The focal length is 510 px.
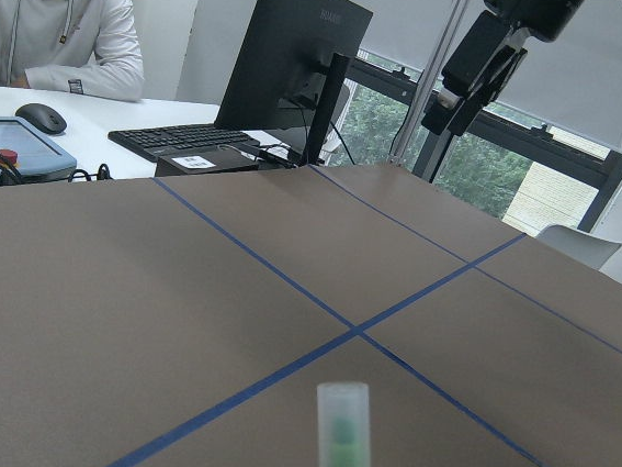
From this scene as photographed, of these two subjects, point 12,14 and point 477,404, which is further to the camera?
point 12,14

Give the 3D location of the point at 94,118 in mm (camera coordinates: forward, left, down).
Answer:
(1219, 518, -276)

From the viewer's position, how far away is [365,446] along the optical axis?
155 mm

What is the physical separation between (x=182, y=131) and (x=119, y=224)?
72.3cm

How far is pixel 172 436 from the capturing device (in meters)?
0.37

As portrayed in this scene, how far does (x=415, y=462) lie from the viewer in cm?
43.5

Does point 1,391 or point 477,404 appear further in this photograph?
point 477,404

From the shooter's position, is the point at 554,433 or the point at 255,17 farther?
the point at 255,17

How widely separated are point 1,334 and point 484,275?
73.3cm

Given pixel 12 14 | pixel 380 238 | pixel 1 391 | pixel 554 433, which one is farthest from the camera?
pixel 12 14

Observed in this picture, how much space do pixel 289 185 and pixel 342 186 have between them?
156 mm

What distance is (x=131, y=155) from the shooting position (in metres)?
1.09

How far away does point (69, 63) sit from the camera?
1.39m

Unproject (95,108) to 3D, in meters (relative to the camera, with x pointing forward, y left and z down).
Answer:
(1.287, 0.544, -0.317)

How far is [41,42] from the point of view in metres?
1.33

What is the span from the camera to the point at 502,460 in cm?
47.6

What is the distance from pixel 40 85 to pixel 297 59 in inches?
27.55

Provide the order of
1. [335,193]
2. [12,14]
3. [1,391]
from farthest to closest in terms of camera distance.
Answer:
[12,14], [335,193], [1,391]

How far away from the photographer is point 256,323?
20.96 inches

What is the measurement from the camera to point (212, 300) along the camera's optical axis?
1.774 ft

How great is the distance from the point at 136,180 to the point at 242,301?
0.29 metres

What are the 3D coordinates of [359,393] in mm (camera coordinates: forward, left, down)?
(158, -15, 50)

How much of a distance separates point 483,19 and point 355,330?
1.136ft
